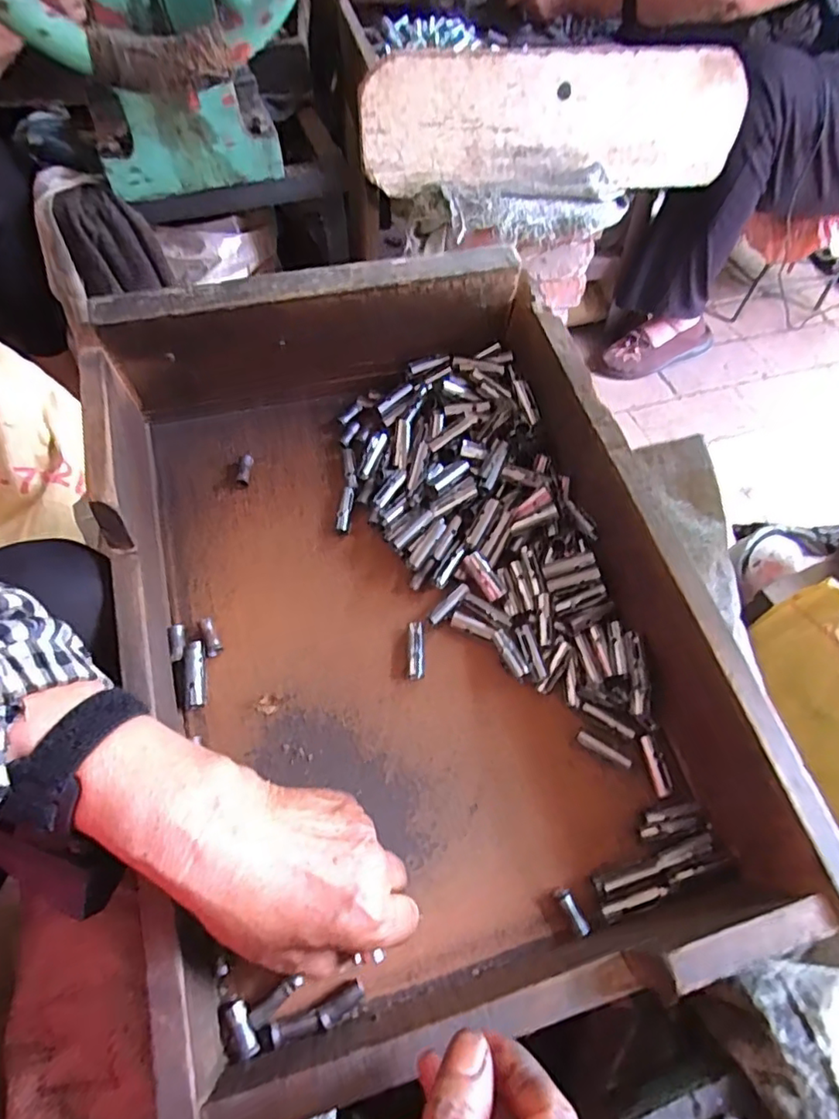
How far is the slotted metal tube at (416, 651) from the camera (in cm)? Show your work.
Edge pixels: (415, 621), (416, 680)
True span ~ 4.1 cm
Span in the image = sqrt((416 - 415)**2 + (680 - 621)**2) = 59 px
Focal length ~ 580 px
Depth = focal length * true span / span in the image = 580 * 4.1 / 59 = 40.3 cm
